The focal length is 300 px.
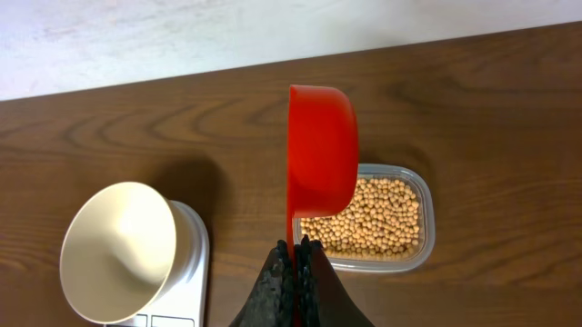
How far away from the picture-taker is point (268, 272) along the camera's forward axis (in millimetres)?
80

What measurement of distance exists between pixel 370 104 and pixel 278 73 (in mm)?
166

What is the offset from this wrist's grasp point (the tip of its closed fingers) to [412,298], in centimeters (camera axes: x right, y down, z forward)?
(15.4, 13.4, 26.8)

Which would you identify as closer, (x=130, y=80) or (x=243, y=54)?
(x=243, y=54)

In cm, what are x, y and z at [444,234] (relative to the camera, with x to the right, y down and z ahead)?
(19.9, 9.3, 37.5)

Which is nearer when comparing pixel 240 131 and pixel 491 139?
pixel 491 139

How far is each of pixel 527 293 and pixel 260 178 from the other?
0.364m

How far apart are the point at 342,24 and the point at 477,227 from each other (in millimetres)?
334

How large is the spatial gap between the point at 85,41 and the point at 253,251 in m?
0.426

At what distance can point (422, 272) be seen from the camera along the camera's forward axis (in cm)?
36.9

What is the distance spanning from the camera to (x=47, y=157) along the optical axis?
0.573 meters

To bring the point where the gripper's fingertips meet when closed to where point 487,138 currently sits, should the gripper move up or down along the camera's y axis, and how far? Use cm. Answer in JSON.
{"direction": "up", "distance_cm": 6.7}

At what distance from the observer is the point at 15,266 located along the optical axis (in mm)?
513

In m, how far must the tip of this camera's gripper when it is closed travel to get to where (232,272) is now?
0.360

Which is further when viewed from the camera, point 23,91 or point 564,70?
point 23,91

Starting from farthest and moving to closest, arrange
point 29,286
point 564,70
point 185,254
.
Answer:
1. point 29,286
2. point 564,70
3. point 185,254

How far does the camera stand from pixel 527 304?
1.096 feet

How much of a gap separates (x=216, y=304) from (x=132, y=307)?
0.358 feet

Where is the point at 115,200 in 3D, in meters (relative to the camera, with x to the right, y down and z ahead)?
(-0.238, 0.053, 0.404)

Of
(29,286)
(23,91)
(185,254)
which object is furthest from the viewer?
(23,91)

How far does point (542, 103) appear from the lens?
397 mm

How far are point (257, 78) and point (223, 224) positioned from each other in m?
0.254

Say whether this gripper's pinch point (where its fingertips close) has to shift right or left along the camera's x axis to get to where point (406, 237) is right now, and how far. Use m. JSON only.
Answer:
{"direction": "right", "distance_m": 0.139}

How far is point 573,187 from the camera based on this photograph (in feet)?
1.176

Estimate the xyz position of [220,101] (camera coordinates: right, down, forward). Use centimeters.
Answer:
(-11.8, -10.7, 51.8)

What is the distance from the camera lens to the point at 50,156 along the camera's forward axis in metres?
0.573

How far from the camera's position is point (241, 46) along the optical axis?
481mm
